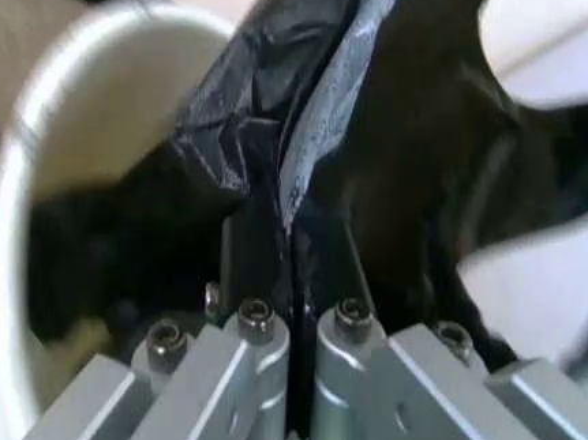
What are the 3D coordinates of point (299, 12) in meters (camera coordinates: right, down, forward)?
(0.001, -0.044, 0.126)

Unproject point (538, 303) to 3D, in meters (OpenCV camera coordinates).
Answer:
(0.439, 0.112, 0.867)

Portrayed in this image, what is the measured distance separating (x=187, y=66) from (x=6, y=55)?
0.277 metres

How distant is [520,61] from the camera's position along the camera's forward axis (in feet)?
3.015

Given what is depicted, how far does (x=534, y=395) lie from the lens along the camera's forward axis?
0.258 feet

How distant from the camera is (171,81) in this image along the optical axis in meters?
0.291

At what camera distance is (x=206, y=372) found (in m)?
0.075

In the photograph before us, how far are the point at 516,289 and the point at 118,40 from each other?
0.872m

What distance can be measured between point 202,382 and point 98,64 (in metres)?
0.193

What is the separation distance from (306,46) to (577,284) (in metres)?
0.837

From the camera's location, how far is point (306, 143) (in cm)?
12.3

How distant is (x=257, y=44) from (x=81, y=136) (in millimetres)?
164

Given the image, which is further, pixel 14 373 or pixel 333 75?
pixel 14 373

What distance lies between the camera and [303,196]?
0.124m

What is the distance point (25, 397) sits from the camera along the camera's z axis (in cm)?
16.7

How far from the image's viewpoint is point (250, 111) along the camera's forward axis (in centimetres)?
12.7

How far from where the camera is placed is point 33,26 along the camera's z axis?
457 millimetres

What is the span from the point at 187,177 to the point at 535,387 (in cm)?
9.2

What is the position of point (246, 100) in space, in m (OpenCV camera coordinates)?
(-0.014, -0.026, 0.128)
